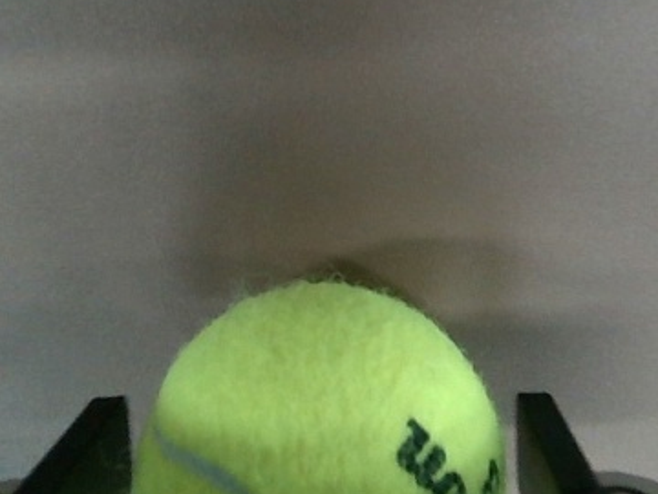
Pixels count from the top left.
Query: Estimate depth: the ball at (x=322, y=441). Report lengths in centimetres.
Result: ~11 cm.
